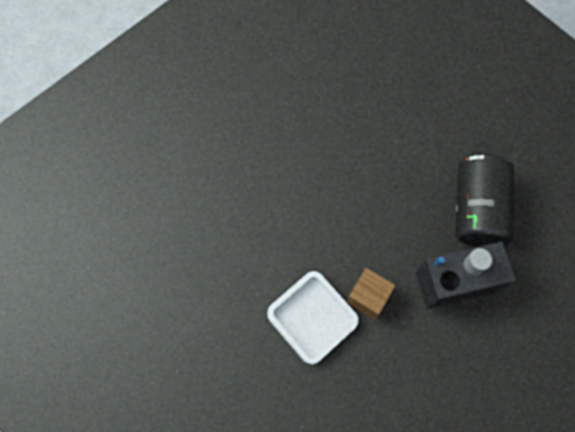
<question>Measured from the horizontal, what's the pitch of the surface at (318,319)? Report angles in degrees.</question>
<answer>0</answer>
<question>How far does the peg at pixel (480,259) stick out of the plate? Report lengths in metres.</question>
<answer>0.03</answer>
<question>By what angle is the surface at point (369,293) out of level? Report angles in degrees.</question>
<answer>0</answer>
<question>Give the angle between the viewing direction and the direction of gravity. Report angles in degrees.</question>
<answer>17</answer>
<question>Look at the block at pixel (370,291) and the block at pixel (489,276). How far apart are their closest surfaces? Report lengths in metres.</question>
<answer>0.04</answer>
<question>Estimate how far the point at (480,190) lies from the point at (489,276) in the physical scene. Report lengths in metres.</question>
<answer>0.11</answer>
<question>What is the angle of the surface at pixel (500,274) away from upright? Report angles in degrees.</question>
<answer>90</answer>
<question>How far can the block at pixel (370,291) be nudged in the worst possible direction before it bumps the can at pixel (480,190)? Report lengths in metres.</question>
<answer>0.11</answer>
